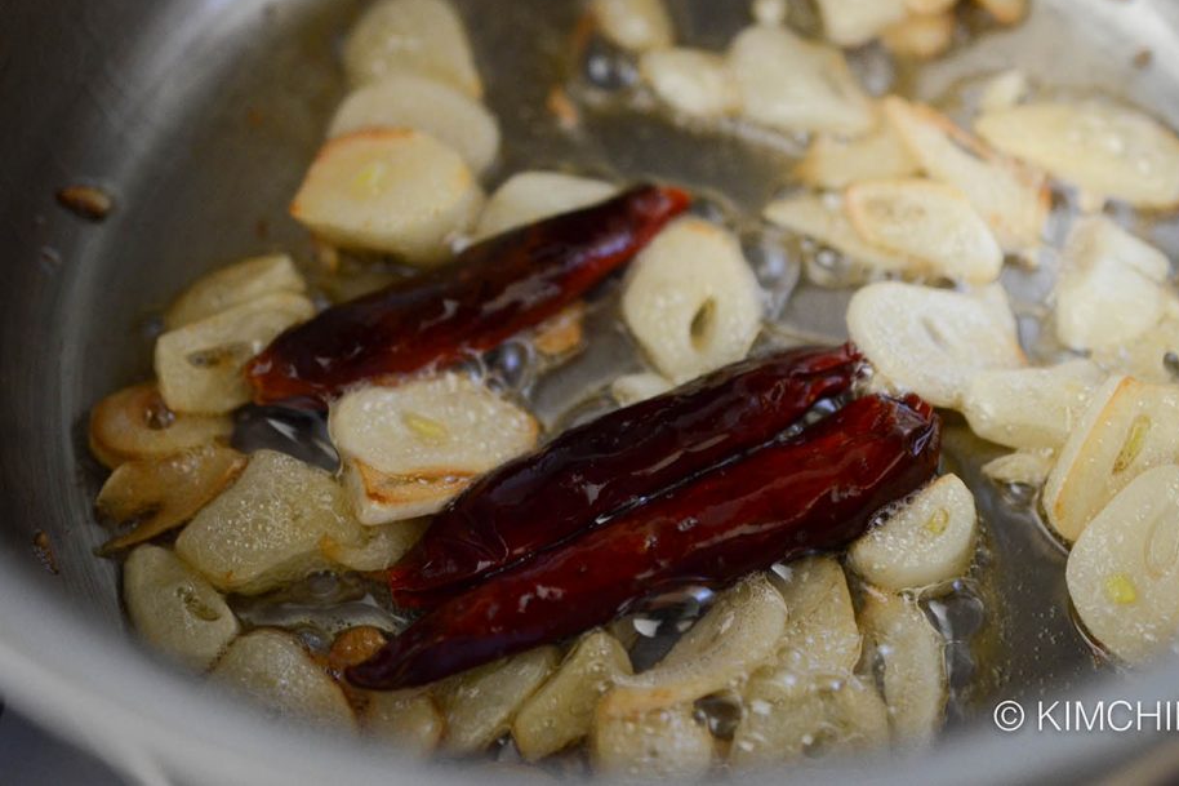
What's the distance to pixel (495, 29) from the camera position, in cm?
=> 24.4
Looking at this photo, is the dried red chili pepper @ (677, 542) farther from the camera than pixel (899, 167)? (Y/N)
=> N.
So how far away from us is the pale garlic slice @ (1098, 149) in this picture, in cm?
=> 22.4
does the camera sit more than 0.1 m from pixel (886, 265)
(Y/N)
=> Y.
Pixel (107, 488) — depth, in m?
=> 0.198
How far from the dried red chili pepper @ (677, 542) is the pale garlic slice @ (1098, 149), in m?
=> 0.074
